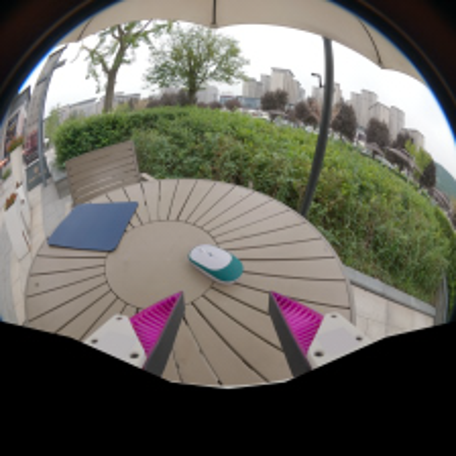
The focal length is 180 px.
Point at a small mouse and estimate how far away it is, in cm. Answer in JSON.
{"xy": [222, 267], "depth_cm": 28.2}
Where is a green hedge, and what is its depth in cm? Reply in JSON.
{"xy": [377, 222], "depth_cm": 128.6}
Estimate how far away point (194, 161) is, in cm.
206.4
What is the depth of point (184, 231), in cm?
39.4
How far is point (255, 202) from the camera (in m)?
0.54
